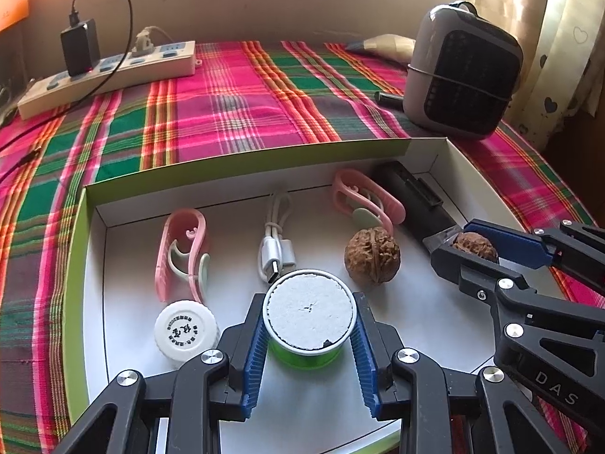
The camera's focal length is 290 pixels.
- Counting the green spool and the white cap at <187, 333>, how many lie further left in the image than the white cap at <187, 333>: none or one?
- none
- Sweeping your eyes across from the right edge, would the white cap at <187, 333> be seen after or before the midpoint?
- after
